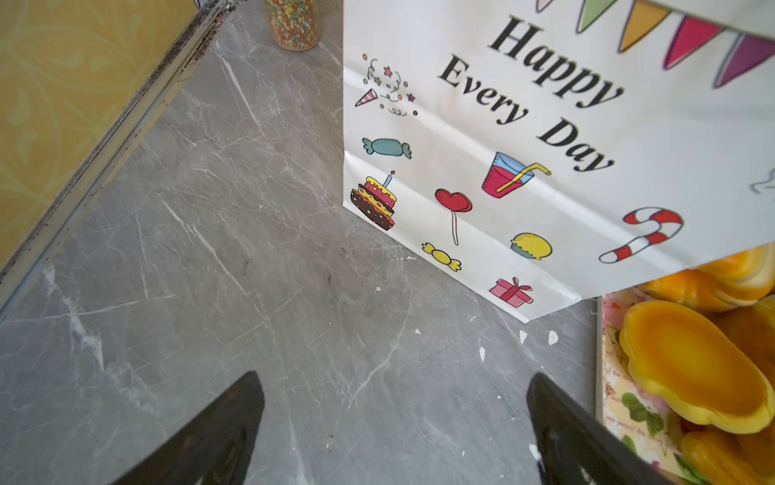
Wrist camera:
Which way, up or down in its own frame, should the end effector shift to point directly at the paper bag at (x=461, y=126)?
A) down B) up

B

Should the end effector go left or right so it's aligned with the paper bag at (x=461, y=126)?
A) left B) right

B

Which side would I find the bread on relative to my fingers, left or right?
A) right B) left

A

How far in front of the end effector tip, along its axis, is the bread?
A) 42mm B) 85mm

B

